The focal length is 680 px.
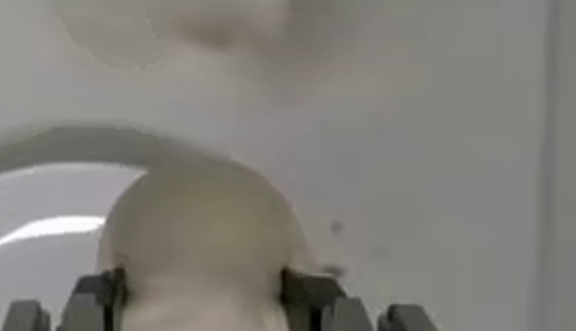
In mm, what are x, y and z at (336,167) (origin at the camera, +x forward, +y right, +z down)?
(467, 30, 1)

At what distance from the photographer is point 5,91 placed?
39.4 cm

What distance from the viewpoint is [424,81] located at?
491 mm

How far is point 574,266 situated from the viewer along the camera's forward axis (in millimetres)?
505

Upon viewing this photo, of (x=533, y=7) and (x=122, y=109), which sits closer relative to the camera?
(x=122, y=109)

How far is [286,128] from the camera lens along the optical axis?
1.495 feet

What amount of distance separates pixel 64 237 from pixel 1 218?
0.039 meters

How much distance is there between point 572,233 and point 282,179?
20.9cm

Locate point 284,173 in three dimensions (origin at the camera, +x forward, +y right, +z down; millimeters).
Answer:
(455, -4, 5)

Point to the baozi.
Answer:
(200, 247)

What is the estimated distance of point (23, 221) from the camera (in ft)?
1.240

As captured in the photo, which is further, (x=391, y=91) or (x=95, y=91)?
(x=391, y=91)

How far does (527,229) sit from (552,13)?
0.521 ft

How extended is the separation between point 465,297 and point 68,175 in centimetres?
28.5

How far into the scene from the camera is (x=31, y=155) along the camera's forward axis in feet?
1.306

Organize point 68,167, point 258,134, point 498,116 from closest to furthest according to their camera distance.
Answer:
1. point 68,167
2. point 258,134
3. point 498,116

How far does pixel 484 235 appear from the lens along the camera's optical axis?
1.648 feet

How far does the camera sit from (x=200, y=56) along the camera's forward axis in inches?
17.19
